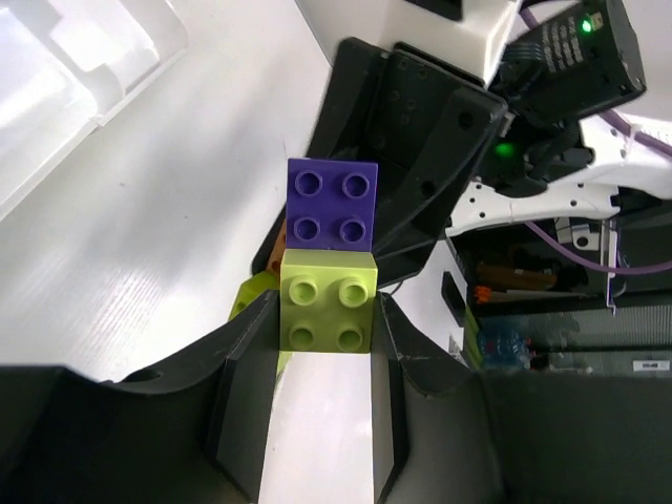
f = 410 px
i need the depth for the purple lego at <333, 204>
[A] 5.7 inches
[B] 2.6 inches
[A] 5.7 inches

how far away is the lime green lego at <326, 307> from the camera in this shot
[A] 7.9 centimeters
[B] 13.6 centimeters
[B] 13.6 centimeters

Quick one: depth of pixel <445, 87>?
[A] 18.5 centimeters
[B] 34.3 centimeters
[A] 18.5 centimeters

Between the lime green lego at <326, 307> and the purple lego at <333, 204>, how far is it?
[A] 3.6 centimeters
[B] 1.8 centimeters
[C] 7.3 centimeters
[A] 3.6 centimeters

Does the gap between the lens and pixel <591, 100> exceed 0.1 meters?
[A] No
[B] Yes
[B] Yes

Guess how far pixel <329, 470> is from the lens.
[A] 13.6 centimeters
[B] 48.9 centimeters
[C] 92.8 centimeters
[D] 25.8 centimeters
[B] 48.9 centimeters

